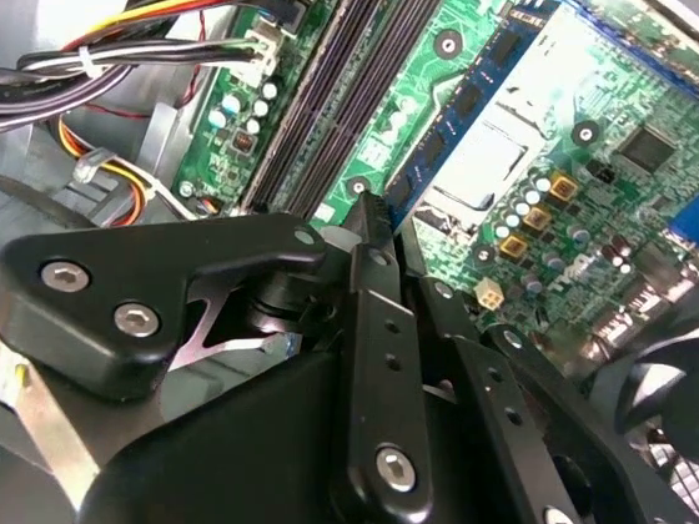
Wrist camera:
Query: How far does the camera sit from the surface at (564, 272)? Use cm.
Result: 26 centimeters
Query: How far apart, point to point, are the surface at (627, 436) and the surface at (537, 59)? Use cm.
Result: 16 centimeters
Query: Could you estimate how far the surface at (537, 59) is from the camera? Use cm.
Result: 21 centimeters
